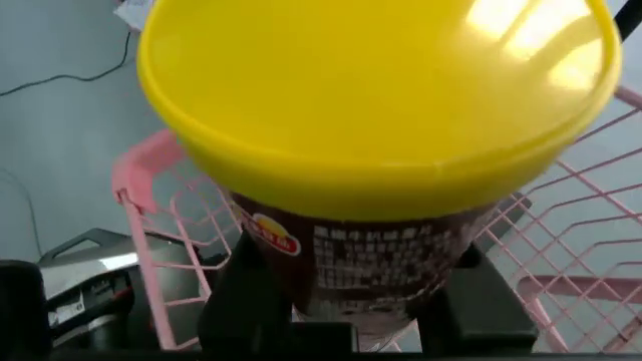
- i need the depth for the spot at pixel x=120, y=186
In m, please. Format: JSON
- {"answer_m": 0.229}
